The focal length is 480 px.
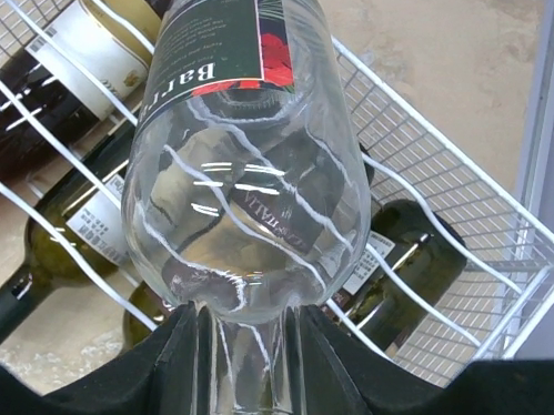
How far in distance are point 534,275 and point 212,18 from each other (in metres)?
0.24

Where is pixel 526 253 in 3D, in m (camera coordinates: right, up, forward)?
(0.152, -0.028, 0.300)

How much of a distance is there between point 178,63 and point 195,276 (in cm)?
7.9

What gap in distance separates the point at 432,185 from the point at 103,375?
27.1 cm

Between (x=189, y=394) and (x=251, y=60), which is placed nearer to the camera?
(x=189, y=394)

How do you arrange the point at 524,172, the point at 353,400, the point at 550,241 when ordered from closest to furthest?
the point at 353,400 < the point at 550,241 < the point at 524,172

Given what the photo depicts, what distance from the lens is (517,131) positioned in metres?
0.44

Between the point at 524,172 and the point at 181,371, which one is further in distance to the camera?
the point at 524,172

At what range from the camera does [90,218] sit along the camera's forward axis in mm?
303

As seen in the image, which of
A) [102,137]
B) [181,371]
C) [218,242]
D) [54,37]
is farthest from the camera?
[102,137]

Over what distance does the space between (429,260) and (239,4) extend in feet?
0.74

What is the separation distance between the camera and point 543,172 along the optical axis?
45.6 cm

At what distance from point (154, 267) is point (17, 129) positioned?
242mm

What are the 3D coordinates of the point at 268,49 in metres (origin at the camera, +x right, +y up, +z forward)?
(-0.003, 0.054, 0.162)

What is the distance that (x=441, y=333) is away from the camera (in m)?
0.35

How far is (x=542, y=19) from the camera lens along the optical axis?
46.6 cm

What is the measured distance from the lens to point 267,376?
0.371 feet

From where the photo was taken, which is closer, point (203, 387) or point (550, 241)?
point (203, 387)

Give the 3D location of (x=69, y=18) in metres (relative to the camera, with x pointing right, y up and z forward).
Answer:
(-0.142, 0.129, 0.317)

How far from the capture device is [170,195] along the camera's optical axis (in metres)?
0.13

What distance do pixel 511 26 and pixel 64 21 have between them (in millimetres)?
394

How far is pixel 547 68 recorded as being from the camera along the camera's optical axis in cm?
47.5

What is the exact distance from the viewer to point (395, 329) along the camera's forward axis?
326 mm
